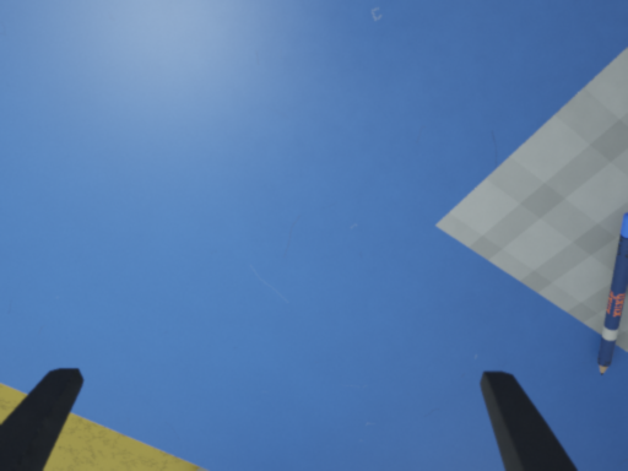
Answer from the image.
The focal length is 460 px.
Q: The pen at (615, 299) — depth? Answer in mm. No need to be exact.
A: 251
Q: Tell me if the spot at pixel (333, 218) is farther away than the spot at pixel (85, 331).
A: no
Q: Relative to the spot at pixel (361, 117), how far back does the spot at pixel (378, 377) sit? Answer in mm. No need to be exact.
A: 111
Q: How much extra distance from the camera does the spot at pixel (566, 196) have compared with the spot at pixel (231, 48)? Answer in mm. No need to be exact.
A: 30
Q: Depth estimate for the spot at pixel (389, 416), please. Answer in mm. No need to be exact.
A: 345
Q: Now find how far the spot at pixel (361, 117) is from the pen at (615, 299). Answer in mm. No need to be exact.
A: 174
